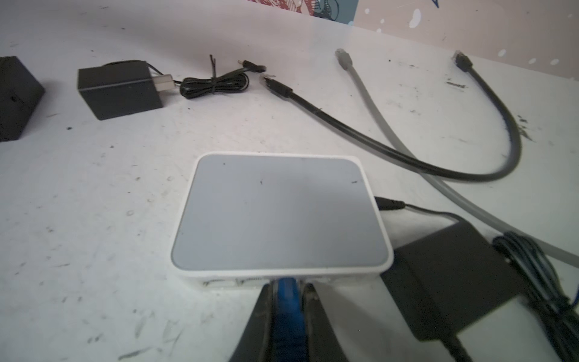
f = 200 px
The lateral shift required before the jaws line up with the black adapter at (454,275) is 7.5 centimetres right.
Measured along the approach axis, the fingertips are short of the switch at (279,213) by 2.4 centimetres.
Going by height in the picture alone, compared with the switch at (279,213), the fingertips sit lower.
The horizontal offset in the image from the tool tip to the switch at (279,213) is 0.3 centimetres left.
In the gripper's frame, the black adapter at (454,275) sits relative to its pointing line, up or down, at 1.0 centimetres up.
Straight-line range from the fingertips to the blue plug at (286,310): 1.4 centimetres.
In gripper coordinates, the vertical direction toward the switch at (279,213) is up.
